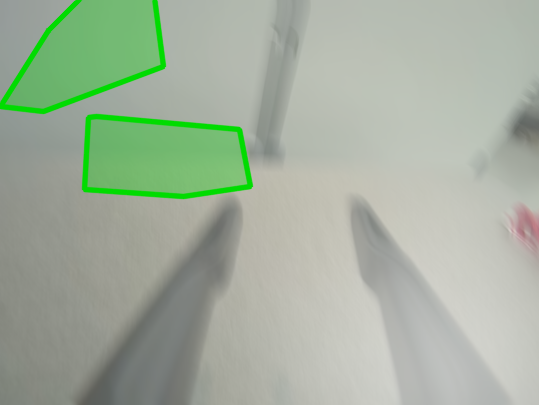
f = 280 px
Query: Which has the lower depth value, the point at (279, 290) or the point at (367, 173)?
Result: the point at (279, 290)
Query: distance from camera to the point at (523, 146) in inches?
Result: 79.8 in
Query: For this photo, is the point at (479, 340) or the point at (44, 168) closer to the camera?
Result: the point at (479, 340)
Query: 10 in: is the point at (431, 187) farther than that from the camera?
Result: yes
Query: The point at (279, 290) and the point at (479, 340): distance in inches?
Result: 6.8 in
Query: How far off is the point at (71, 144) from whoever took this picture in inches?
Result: 20.9 in
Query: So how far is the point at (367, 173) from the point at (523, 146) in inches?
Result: 100.2 in
